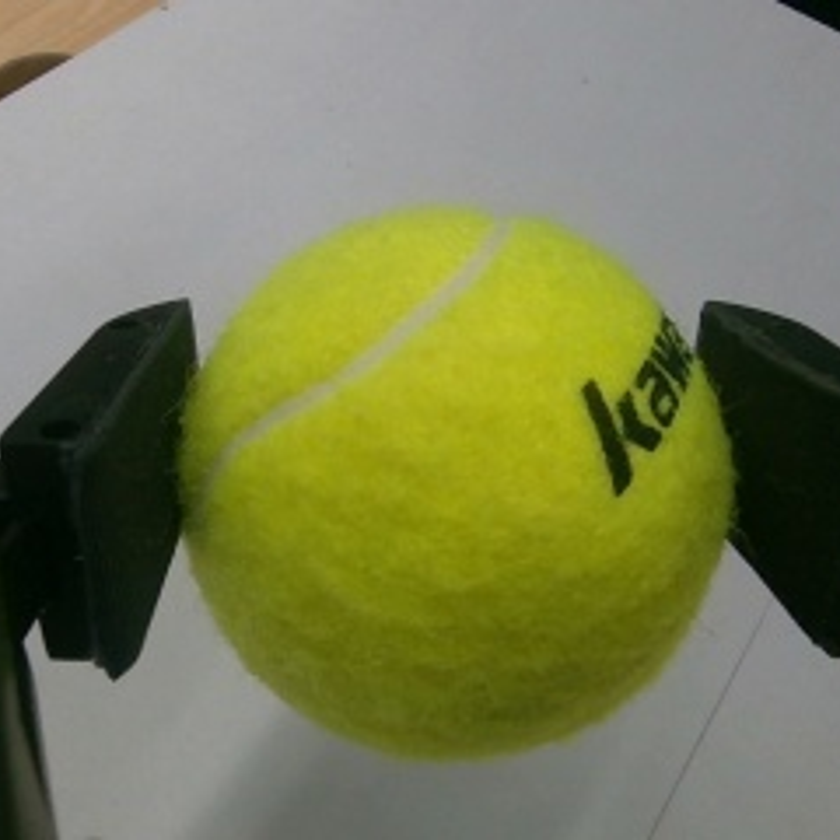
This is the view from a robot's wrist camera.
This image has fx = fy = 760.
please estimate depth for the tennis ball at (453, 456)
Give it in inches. 3.1 in
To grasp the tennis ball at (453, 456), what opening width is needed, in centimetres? 6.6 cm
